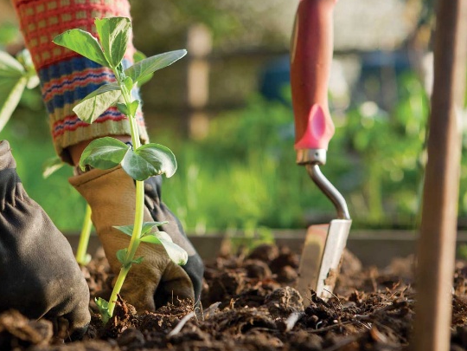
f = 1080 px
Farther one, the trowel metal blade or the young plant shoot @ (118, 150)? Use a full sentence.
Of the trowel metal blade and the young plant shoot @ (118, 150), the more remote from the camera is the trowel metal blade.
The surface at (151, 291) — depth? Use a full sentence.
From where the picture was taken, the surface at (151, 291) is about 86.6 centimetres away.
depth of the garden trowel
Use a full sentence.
The distance from the camera to the garden trowel is 91.7 centimetres.
